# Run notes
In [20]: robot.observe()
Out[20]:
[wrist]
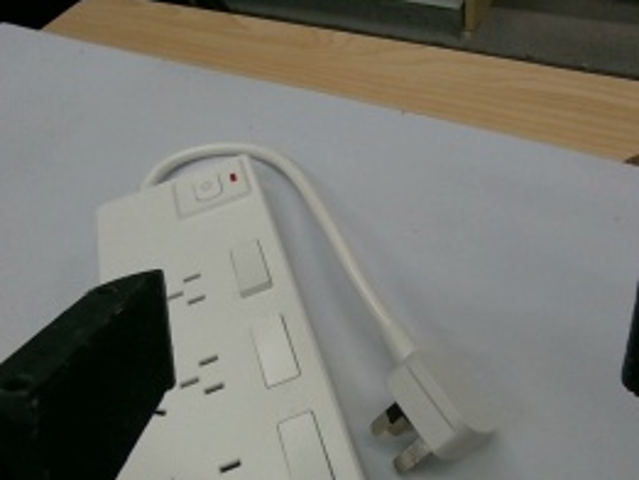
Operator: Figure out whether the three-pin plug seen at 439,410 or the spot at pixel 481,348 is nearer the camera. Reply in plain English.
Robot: The three-pin plug seen at 439,410, by the look of it.
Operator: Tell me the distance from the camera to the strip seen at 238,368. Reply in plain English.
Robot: Around 8.2 in.
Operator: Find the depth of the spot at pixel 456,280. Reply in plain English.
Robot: Approximately 9.5 in.
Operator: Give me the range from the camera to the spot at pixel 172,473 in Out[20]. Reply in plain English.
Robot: 7.4 in from the camera.
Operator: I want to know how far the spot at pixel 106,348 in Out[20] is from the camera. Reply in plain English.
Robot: Around 3.1 in.
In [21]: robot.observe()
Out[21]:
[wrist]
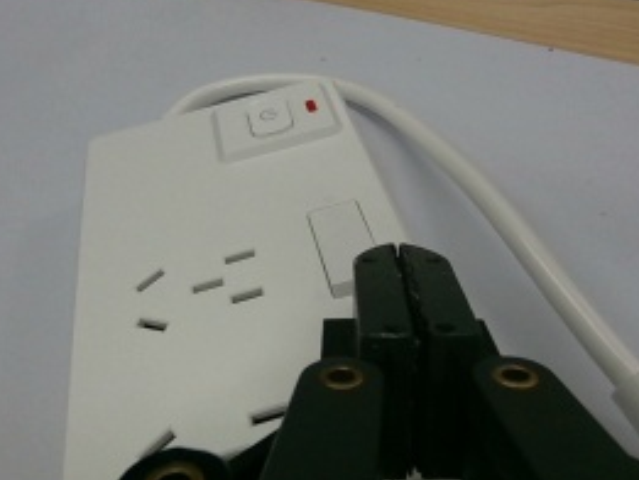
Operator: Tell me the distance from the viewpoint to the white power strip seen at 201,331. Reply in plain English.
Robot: Around 4.8 in.
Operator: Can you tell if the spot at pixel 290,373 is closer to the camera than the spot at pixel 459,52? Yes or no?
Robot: yes
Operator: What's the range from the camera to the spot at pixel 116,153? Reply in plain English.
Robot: It's roughly 6.8 in from the lens.
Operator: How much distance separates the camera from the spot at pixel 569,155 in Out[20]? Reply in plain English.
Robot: The camera is 10.8 in from the spot at pixel 569,155 in Out[20].
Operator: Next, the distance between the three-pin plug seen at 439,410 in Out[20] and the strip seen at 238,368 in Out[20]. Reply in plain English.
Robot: Looks like 3.1 in.
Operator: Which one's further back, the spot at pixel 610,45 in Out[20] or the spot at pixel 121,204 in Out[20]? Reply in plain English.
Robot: The spot at pixel 610,45 in Out[20], I'd say.
